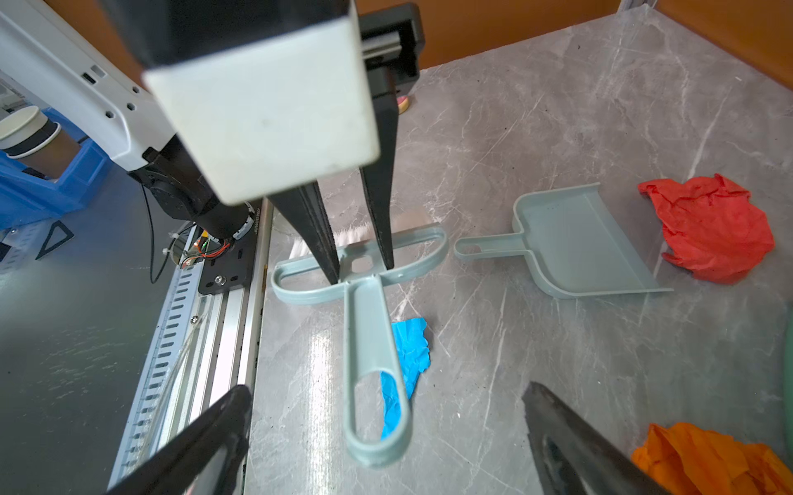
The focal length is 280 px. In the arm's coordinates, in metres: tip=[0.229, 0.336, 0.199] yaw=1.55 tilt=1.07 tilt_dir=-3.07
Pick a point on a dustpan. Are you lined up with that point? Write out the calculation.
Dustpan: at (571, 241)
Where the gripper would land if lowered vertically: (421, 422)
Gap right in the picture ~ 0.179 m
Gap up in the picture ~ 0.157 m
Picture right, in the arm's axes = (cos(yaw), sin(yaw)) = (cos(1.55), sin(1.55)) = (0.021, 1.000)
Picture up, in the arm's axes = (-sin(yaw), cos(yaw)) = (-1.000, 0.021)
Move = gap right * picture right + gap up * picture up = 0.179 * (0.021, 1.000) + 0.157 * (-1.000, 0.021) = (-0.153, 0.182) m
Target = tip + move = (0.229, 0.336) + (-0.153, 0.182) = (0.076, 0.518) m
Length of the move = sqrt((-0.153)**2 + 0.182**2) = 0.238 m
Lined up (within 0.02 m)? 0.238 >= 0.02, so no
